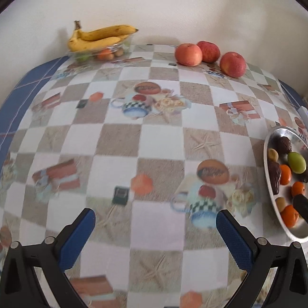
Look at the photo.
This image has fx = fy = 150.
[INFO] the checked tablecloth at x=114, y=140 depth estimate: 8.8 inches
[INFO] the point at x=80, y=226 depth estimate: 3.1 inches
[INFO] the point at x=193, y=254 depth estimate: 5.8 inches
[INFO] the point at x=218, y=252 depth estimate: 5.8 inches
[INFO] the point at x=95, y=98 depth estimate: 10.5 inches
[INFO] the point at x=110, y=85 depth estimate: 11.2 inches
